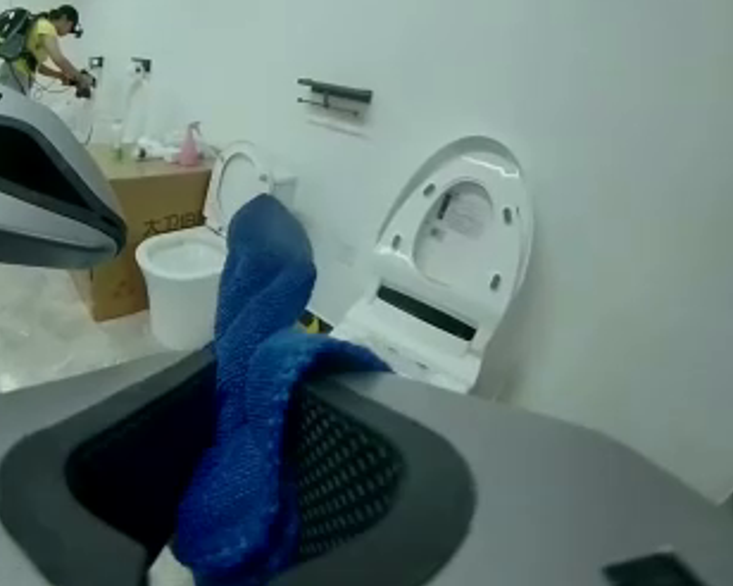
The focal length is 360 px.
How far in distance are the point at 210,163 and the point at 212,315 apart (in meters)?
0.68

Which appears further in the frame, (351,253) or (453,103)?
(351,253)

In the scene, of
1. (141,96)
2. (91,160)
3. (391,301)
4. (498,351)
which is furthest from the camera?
(141,96)

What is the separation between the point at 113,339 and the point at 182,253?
1.539 ft

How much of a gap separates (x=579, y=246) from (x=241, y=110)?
5.044 feet

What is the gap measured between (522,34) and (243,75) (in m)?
1.27

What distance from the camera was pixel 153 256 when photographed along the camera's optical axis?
125.7 centimetres

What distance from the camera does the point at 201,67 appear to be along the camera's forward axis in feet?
5.28

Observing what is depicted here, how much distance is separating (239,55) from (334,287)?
4.064ft

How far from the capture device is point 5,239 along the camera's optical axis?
9.6 cm

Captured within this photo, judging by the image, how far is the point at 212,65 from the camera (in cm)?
155.6

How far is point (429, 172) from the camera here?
3.599ft

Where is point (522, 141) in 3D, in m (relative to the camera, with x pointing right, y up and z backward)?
(0.489, 0.418, -1.039)

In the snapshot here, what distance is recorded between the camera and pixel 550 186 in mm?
1047

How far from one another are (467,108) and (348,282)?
816mm

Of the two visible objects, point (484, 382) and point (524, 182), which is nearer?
point (524, 182)

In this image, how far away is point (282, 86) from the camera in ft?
4.54

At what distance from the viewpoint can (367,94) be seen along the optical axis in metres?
1.17

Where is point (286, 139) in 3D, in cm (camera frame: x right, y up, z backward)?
(-33.3, 67.3, -147.0)

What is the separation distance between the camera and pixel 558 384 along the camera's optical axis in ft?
4.03

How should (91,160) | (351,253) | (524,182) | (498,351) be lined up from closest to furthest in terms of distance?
(91,160) < (524,182) < (498,351) < (351,253)

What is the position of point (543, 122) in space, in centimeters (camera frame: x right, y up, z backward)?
(54.8, 45.5, -99.1)
